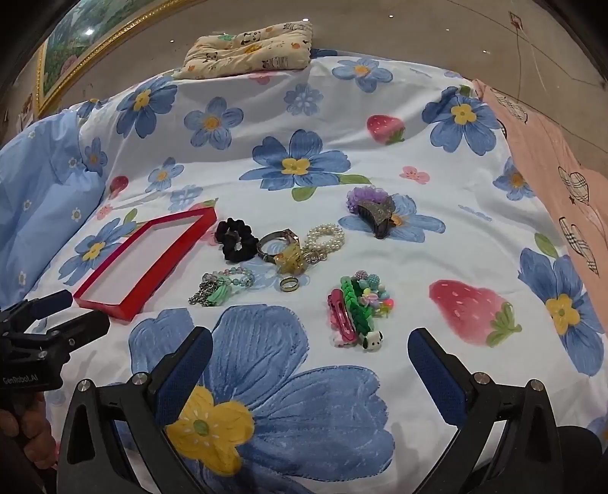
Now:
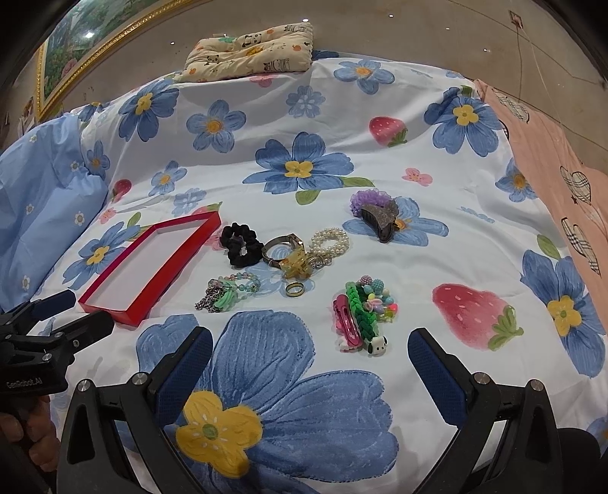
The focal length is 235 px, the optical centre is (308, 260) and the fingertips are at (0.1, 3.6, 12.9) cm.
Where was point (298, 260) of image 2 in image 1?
[293, 255]
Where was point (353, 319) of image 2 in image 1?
[348, 313]
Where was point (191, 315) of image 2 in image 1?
[184, 310]
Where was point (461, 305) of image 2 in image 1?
[459, 301]
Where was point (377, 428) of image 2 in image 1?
[372, 426]
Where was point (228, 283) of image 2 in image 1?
[222, 278]
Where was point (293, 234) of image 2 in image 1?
[289, 229]
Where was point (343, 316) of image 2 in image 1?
[338, 310]
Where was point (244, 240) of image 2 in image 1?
[240, 235]
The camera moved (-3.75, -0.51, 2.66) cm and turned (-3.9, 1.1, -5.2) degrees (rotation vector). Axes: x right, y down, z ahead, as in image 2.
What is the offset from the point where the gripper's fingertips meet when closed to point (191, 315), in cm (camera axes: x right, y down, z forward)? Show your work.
In image 1: (184, 310)
Lens distortion: too large to triangulate
Depth by eye ≈ 22.9 cm
Right of the camera ≈ -12.9 cm
Down from the camera ≈ 6.1 cm
Offset = (right, down, depth) - fingertips = (-12.9, 6.1, 22.9) - (0.1, 3.6, 12.9) = (-13.0, 2.5, 10.0) cm
If I closed now, would that point be between the fingertips? no
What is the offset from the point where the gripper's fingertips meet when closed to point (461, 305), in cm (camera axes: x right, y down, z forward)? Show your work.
In image 1: (459, 301)
Lens distortion: too large to triangulate
Depth by eye ≈ 21.8 cm
Right of the camera ≈ 17.1 cm
Down from the camera ≈ 5.0 cm
Offset = (right, down, depth) - fingertips = (17.1, 5.0, 21.8) - (0.1, 3.6, 12.9) = (17.0, 1.4, 8.9) cm
If I closed now, would that point be between the fingertips? no
